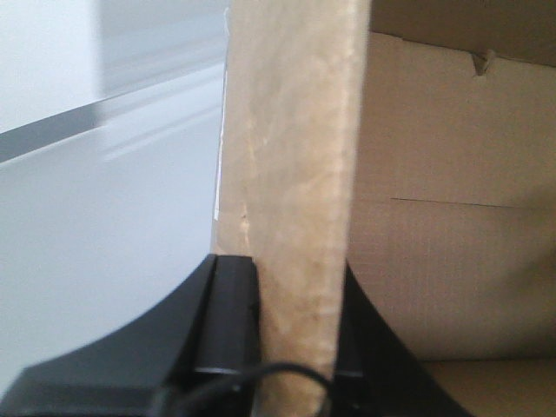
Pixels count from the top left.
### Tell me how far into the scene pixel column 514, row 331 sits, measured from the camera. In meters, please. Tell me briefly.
The camera is separated from pixel column 514, row 331 by 0.361 meters.

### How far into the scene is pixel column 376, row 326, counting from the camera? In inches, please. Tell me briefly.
Along the camera's viewing axis, pixel column 376, row 326 is 3.2 inches out.

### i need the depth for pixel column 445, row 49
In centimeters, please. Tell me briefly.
Along the camera's viewing axis, pixel column 445, row 49 is 34.4 centimeters out.

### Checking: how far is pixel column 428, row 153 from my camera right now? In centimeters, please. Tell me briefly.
From the lens, pixel column 428, row 153 is about 33.5 centimeters away.

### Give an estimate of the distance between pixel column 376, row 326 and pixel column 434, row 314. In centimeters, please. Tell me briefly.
A string stretched from pixel column 376, row 326 to pixel column 434, row 314 would measure 29.3 centimeters.

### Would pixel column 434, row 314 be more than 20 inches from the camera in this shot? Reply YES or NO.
NO

